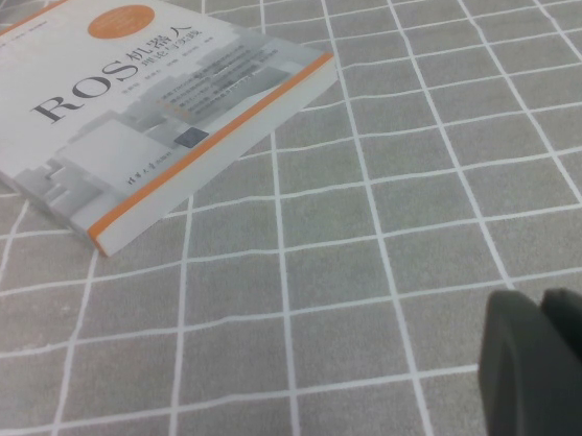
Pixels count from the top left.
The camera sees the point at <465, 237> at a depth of 0.275 metres.
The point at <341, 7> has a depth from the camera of 0.447 metres.
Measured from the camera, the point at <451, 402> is 0.222 metres away.
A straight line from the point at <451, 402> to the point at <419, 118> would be 0.168 metres long.
